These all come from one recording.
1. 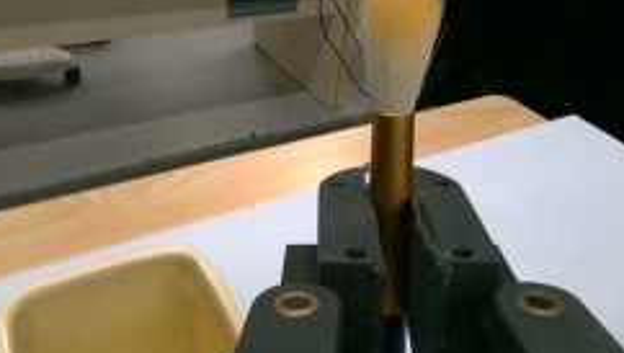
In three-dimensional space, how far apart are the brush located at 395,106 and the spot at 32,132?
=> 1.64 metres
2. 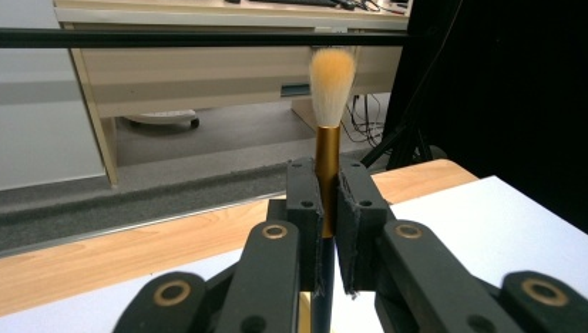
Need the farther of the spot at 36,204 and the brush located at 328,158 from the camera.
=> the spot at 36,204
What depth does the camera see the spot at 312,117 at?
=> 1.91 metres
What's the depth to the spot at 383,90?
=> 1.73 metres
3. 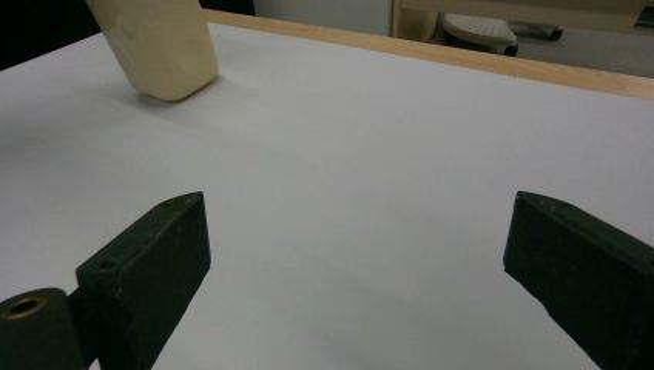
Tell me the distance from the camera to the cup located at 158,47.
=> 0.31 metres
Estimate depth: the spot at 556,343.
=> 0.16 metres
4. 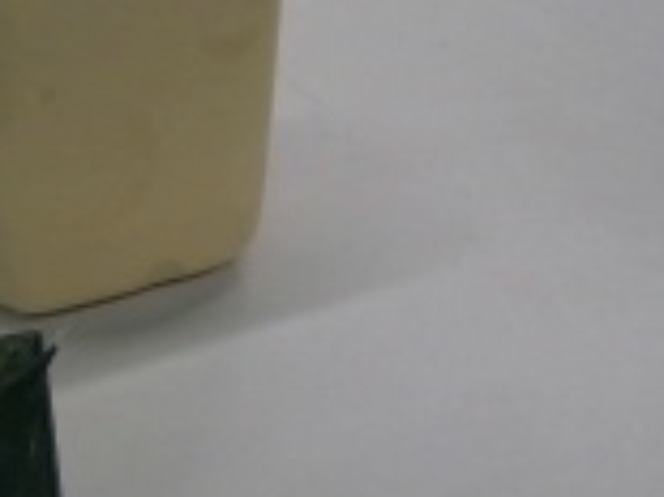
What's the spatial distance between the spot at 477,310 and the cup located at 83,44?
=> 0.13 metres
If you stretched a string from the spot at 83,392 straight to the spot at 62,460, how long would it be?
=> 0.02 metres
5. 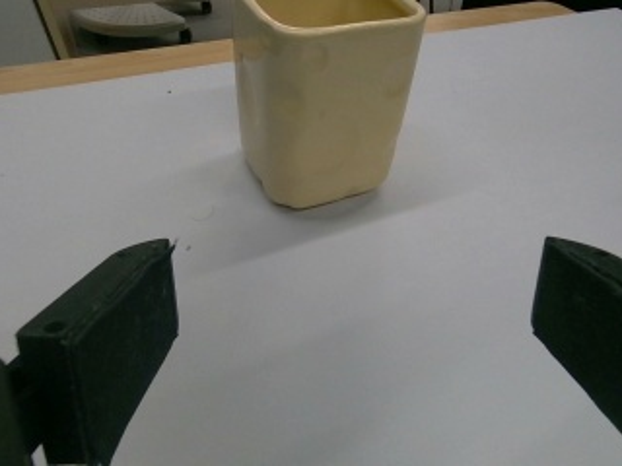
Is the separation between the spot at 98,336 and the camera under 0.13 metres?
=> yes
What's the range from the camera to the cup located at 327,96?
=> 0.20 metres
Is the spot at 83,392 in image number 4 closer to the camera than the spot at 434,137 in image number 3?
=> yes
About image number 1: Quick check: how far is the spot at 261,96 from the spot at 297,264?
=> 1.76 metres
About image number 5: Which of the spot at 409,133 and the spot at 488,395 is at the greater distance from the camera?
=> the spot at 409,133
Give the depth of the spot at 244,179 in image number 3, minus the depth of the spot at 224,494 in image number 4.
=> 0.06 metres
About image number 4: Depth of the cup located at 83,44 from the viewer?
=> 0.19 metres
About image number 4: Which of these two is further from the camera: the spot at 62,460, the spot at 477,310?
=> the spot at 477,310
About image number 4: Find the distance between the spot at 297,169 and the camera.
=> 0.31 metres
